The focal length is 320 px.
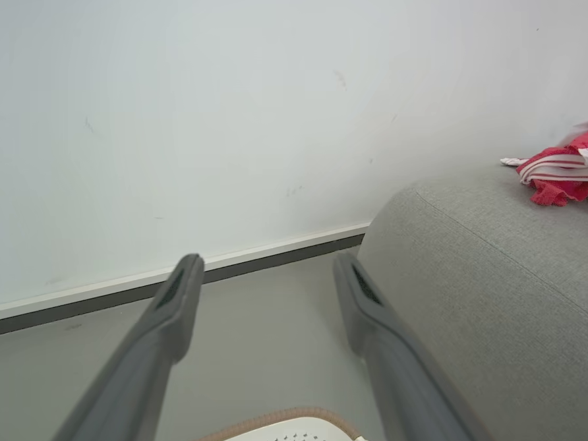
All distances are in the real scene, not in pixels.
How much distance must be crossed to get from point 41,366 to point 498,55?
1.148m

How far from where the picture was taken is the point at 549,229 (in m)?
0.422

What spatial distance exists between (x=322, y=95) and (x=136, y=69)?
328mm

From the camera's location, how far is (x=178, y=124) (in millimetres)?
524

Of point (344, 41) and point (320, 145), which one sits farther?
point (320, 145)

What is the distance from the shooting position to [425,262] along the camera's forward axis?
478mm

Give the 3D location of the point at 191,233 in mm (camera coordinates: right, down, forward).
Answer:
(-211, 27, 651)

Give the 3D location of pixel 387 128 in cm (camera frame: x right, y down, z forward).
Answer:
(20.9, -20.6, 75.4)

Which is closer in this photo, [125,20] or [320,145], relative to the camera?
[125,20]

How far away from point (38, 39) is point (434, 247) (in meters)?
0.594

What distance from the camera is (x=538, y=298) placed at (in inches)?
14.62

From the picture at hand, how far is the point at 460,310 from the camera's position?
43.2 centimetres

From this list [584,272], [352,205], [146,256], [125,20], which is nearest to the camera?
[584,272]

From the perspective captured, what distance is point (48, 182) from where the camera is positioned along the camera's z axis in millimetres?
470

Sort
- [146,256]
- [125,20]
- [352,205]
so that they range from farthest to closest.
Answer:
[352,205]
[146,256]
[125,20]

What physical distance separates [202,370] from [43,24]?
0.574 meters

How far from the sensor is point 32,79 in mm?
397

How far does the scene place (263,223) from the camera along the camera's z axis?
2.395ft

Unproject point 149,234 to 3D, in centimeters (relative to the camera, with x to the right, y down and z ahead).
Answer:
(-28.2, 2.6, 60.5)

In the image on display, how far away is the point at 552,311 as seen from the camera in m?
0.360

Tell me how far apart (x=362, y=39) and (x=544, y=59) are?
0.574 meters

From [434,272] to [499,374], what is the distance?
0.468 ft

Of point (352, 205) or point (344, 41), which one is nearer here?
point (344, 41)
